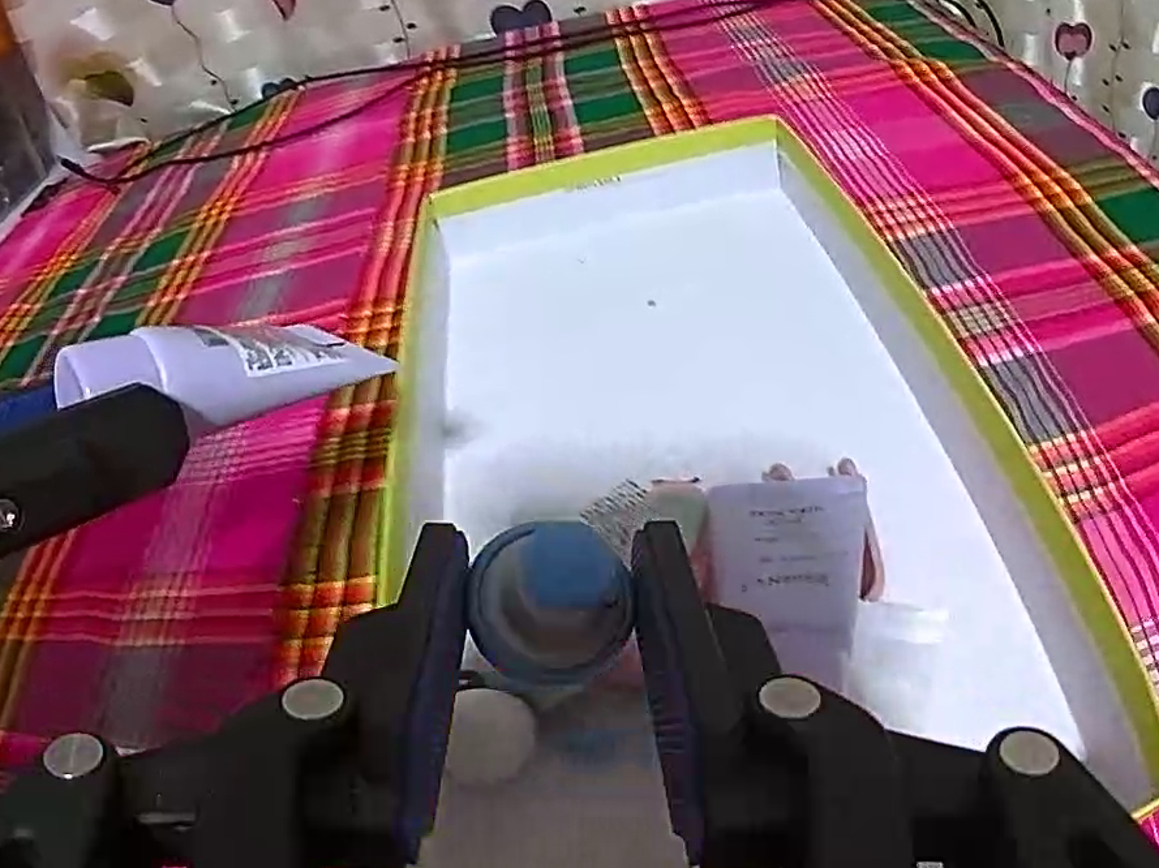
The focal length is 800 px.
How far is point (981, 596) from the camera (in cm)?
17.0
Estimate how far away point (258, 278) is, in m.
0.378
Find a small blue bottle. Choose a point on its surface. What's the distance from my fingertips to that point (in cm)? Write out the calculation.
Where the fingertips would meet: at (556, 556), depth ≈ 12.9 cm
Small blue bottle: at (546, 581), depth ≈ 10.6 cm
Forward = object depth − fingertip depth = 10.6 − 12.9 = -2.3 cm
Right of the fingertips ≈ -0.2 cm
Down from the fingertips ≈ -0.3 cm
Distance = √(forward² + right² + down²) = √((-2.3)² + (-0.2)² + (-0.3)²) = 2.3 cm
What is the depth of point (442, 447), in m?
0.252
